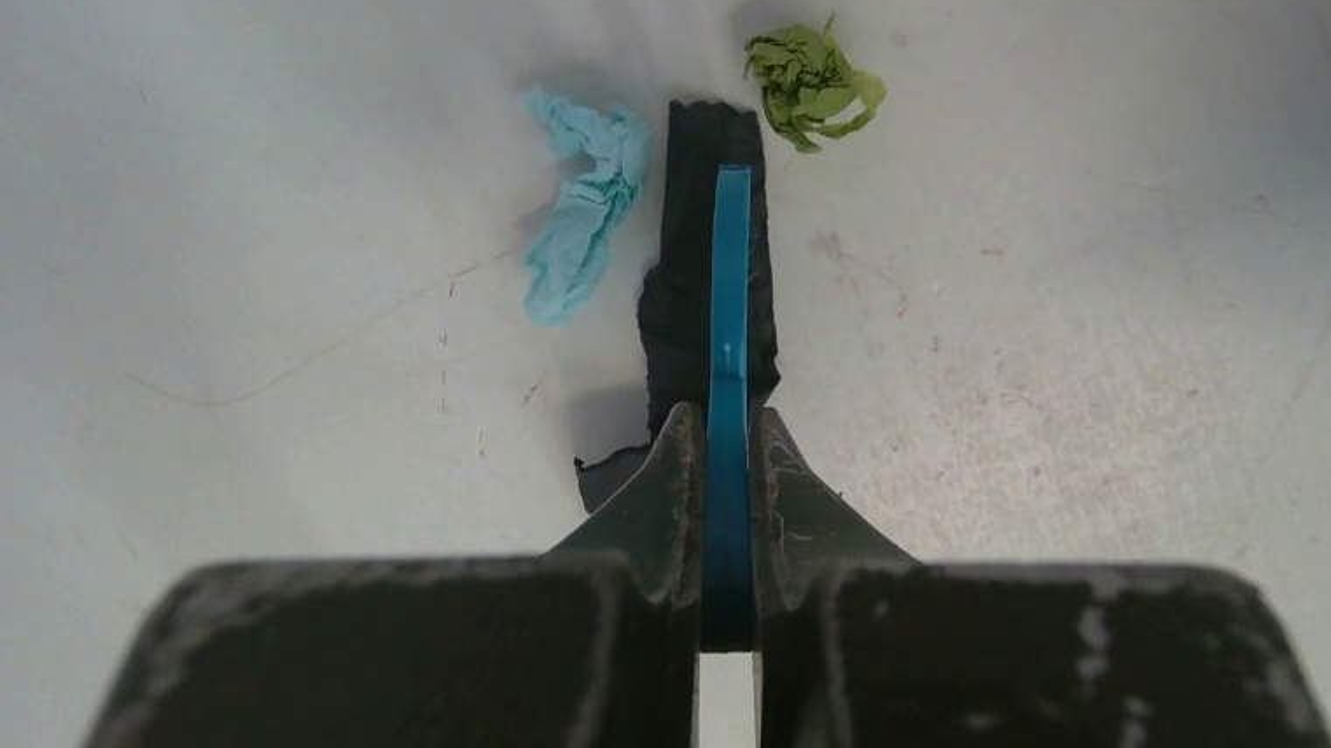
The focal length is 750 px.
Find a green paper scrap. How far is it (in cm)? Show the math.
Location: (800, 67)
Opposite edges: (787, 28), (843, 135)
Size in the image = √((843 − 787)² + (135 − 28)²) = 121 px
Real size ≈ 3.9 cm
Distance from the camera = focal length × real size ÷ size in the image = 750 × 3.9 ÷ 121 = 24.2 cm
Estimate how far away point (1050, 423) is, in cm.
27.3
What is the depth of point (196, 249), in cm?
27.7
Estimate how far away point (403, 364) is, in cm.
28.4
